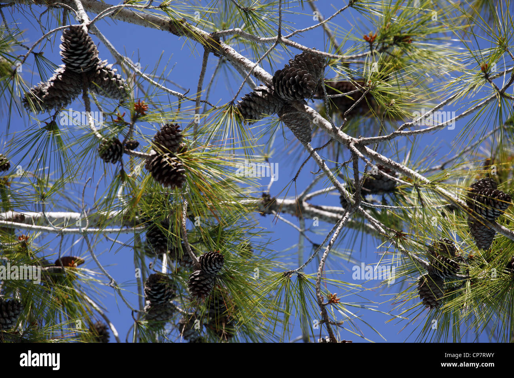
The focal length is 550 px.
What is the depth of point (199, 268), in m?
0.737
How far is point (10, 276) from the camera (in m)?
0.833
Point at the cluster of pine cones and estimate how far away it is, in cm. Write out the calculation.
Position in the image: (75, 75)
Edges: (25, 107), (105, 60)
Span in the image = √((105 − 25)² + (107 − 60)²) = 93 px
Actual span ≈ 12.0 cm
Distance from the camera = focal length × actual span / span in the image = 550 × 12.0 / 93 = 71.0 cm
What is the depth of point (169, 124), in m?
0.644
